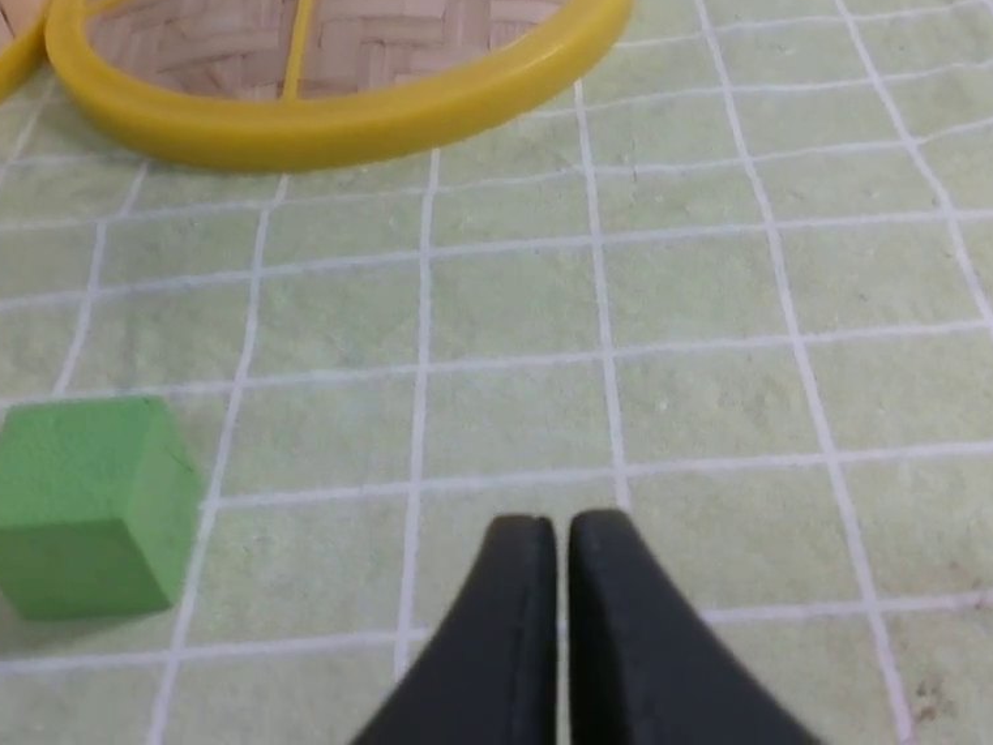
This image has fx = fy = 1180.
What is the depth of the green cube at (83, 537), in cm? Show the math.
Actual span ≈ 4.7 cm
Endpoints: (76, 402), (88, 615)
Span in the image = √((88 − 76)² + (615 − 402)²) = 213 px
Depth = focal length × actual span / span in the image = 1180 × 4.7 / 213 = 26.0 cm
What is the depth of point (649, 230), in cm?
34.6
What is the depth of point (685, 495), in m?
0.27
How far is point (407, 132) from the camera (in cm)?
38.7
